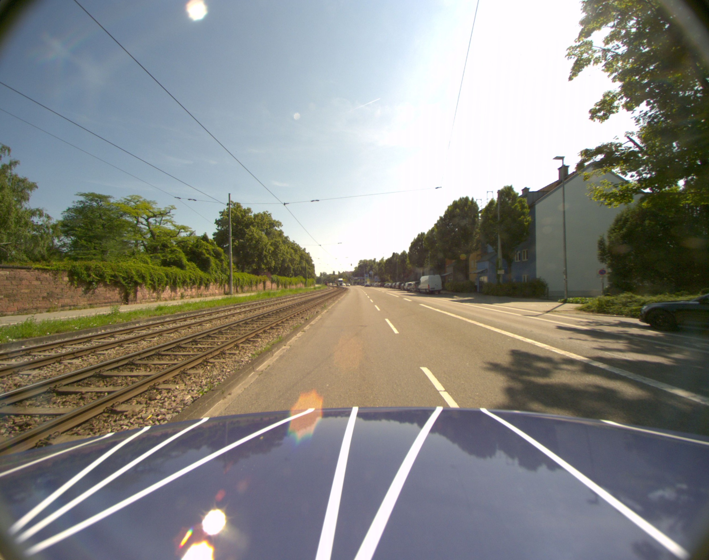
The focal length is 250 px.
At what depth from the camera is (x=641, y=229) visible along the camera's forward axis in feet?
44.3

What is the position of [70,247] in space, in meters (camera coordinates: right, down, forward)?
(-69.59, -8.51, 60.62)

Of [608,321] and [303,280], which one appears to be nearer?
[608,321]

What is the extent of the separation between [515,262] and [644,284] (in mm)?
14462

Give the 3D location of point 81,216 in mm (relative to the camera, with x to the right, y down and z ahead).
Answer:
(-52432, -12575, 47537)

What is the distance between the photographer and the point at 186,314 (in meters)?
12.5

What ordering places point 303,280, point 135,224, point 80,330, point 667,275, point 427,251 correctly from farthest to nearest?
point 303,280 > point 427,251 > point 135,224 > point 667,275 > point 80,330

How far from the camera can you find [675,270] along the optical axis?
12.7 metres

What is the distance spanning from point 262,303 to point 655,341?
20345 mm

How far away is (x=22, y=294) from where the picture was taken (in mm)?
10708

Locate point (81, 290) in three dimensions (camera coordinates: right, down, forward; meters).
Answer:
(-14.31, 0.40, 13.00)

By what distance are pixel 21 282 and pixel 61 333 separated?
662 cm

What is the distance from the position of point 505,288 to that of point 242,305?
23808mm

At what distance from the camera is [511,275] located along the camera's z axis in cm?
2566

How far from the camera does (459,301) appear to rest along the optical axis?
2135 centimetres

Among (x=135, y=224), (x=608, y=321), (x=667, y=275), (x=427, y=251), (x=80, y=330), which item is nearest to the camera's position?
(x=80, y=330)

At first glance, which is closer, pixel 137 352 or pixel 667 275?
pixel 137 352

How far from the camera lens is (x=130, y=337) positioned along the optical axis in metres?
8.40

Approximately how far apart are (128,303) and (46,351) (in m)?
11.3

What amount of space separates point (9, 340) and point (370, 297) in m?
22.2

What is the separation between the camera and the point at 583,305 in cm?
1569

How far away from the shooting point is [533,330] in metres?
8.35
